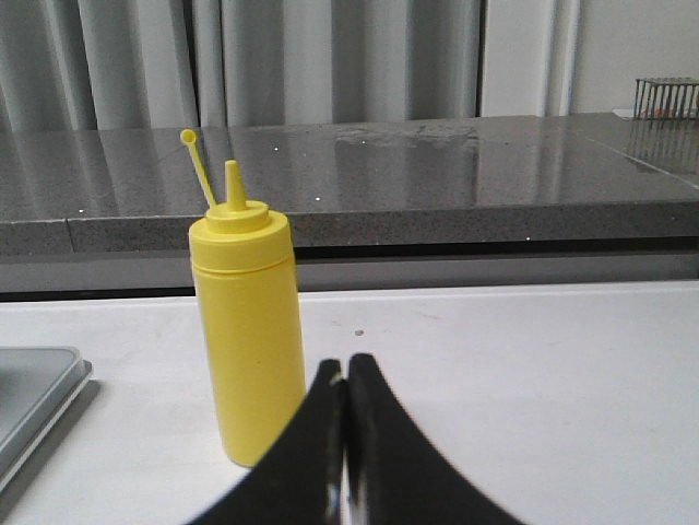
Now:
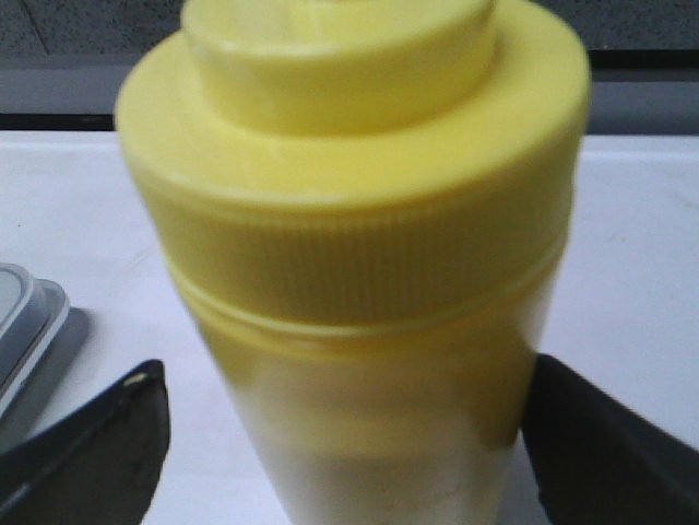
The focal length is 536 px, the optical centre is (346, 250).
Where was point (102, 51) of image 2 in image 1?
[109, 251]
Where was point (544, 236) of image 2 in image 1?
[287, 264]
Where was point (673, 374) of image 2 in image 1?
[402, 378]
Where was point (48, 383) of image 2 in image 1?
[78, 410]
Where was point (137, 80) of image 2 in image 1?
[190, 228]
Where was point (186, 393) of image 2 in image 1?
[159, 407]
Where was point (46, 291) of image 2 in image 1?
[84, 362]
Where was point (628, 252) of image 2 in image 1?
[392, 336]
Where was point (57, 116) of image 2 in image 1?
[65, 292]
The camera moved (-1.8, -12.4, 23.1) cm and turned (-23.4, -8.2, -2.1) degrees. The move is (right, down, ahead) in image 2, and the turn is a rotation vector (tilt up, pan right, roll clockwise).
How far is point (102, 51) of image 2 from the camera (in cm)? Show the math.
Match in image 1: (109, 251)
Lens distortion: small
Corrected for the turn = (109, 251) rotated by (23.4, 8.2, 2.1) degrees = (184, 17)
Shift in x = 184 - 102 = 82 px
Pixels from centre = 184 - 346 = -162 px
Depth = (focal length × move right - pixels from centre × move ahead) / shift = (536 × (-1.8) - (-162) × 23.1) / 82 = (-964.8 - (-3742.2)) / 82 = 2777.4 / 82 = 33.9 cm
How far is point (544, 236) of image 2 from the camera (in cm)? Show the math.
Match in image 1: (287, 264)
Lens distortion: small
Corrected for the turn = (287, 264) rotated by (23.4, 8.2, 2.1) degrees = (367, 34)
Shift in y = 34 - 236 = -202 px
Pixels from centre = 34 - 250 = -216 px
Depth = (focal length × move down - pixels from centre × move ahead) / shift = (536 × (-12.4) - (-216) × 23.1) / (-202) = (-6646.4 - (-4989.6)) / (-202) = -1656.8 / (-202) = 8.2 cm
